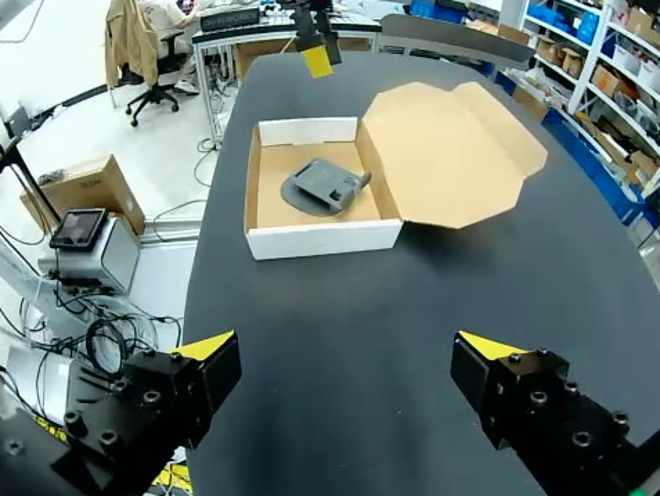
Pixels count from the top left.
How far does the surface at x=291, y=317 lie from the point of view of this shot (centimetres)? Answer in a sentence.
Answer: The depth is 24.5 centimetres.
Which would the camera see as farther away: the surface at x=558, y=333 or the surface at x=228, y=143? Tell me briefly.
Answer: the surface at x=228, y=143
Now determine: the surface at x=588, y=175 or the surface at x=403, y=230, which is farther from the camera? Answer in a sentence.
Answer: The surface at x=588, y=175 is farther.
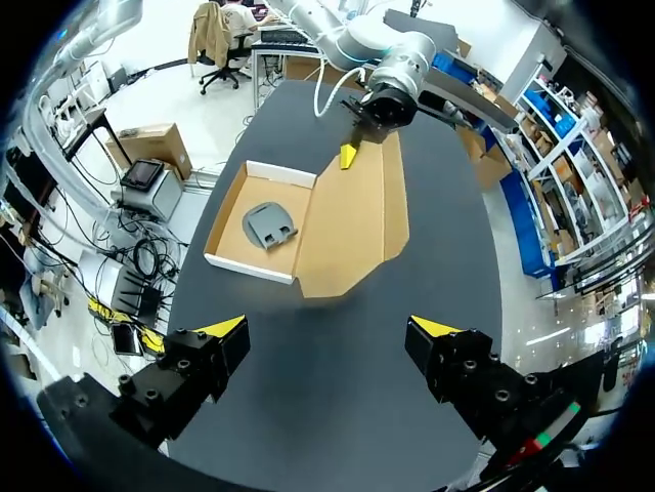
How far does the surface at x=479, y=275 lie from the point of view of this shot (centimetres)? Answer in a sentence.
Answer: The depth is 42.0 centimetres.
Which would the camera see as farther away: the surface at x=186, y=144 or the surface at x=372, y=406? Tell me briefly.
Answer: the surface at x=186, y=144
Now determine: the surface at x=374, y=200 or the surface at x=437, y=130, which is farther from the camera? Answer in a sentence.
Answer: The surface at x=437, y=130 is farther.
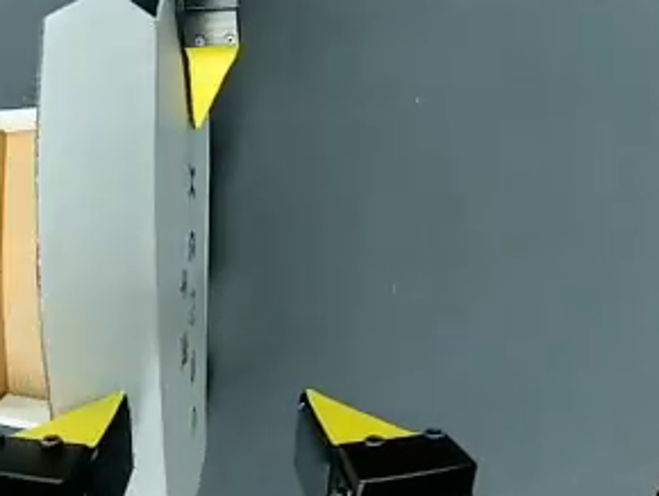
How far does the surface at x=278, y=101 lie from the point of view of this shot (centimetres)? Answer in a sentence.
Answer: The depth is 30.1 centimetres.
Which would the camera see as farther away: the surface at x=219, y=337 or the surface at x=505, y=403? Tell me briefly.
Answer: the surface at x=505, y=403
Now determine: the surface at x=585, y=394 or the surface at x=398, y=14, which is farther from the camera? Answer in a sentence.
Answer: The surface at x=585, y=394 is farther.
